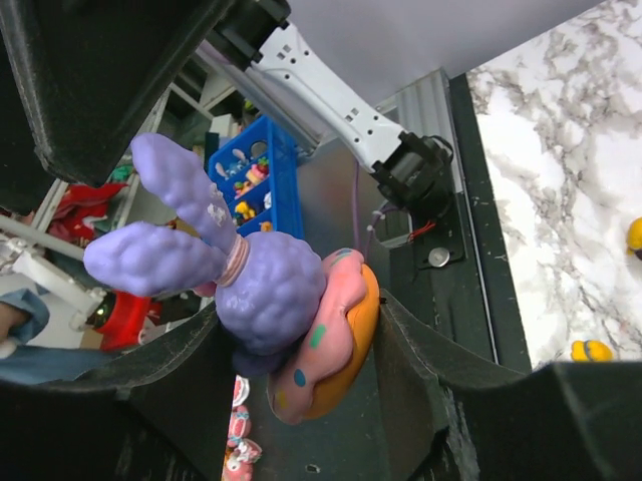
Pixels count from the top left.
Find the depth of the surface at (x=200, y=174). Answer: Its depth is about 96 mm.
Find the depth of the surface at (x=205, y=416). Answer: Its depth is about 89 mm.
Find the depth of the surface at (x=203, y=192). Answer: Its depth is about 95 mm.
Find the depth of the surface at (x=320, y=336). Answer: Its depth is about 111 mm.
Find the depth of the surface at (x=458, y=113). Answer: Its depth is about 647 mm.
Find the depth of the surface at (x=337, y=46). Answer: Its depth is about 682 mm.
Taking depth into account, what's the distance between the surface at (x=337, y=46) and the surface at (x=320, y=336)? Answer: Best guess: 680 mm.
